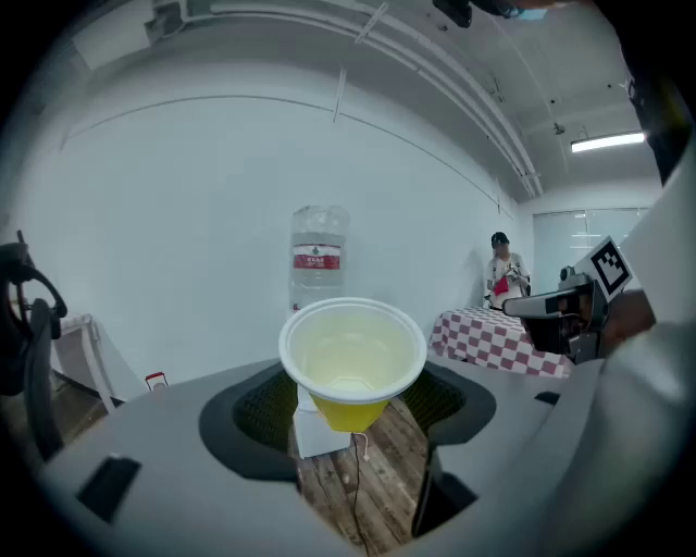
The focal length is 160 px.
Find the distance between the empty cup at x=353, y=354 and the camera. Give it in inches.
3.6 inches
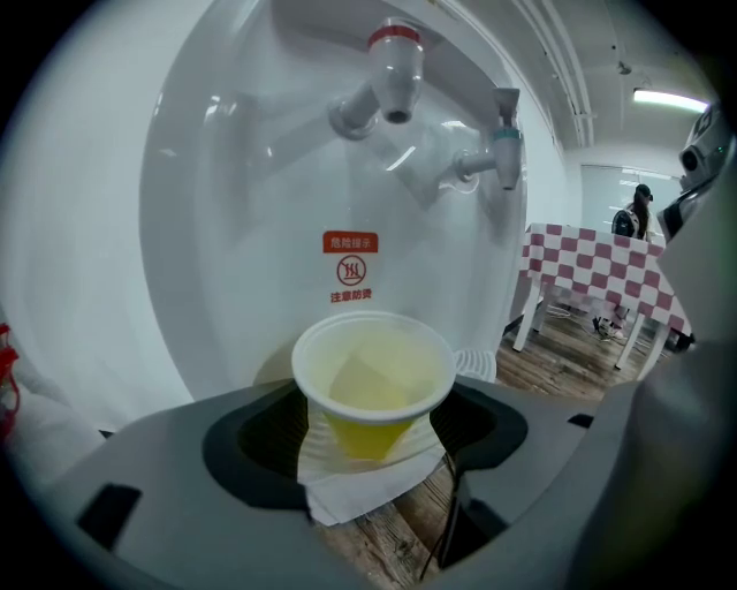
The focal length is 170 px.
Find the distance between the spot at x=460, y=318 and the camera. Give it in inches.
6.8 inches
